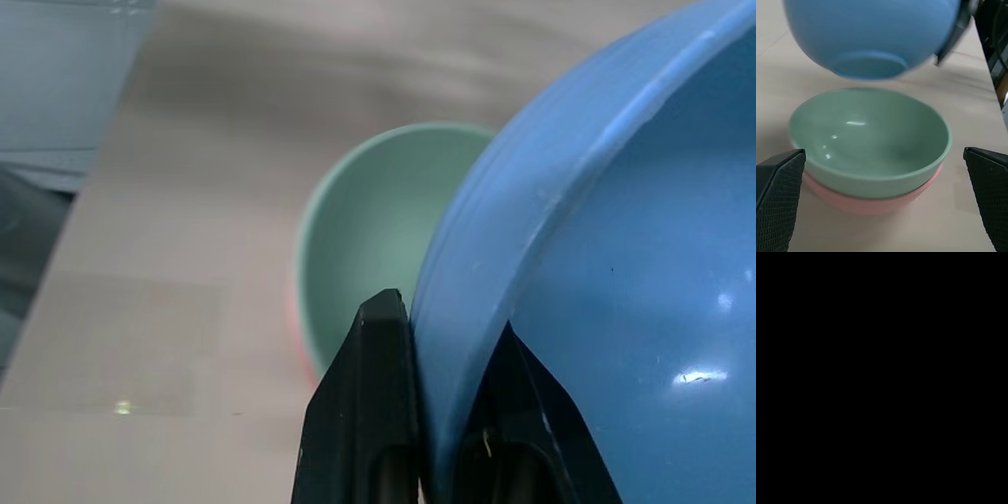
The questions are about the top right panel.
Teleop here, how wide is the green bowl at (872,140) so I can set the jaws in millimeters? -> 129mm
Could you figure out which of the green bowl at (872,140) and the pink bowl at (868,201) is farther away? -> The green bowl
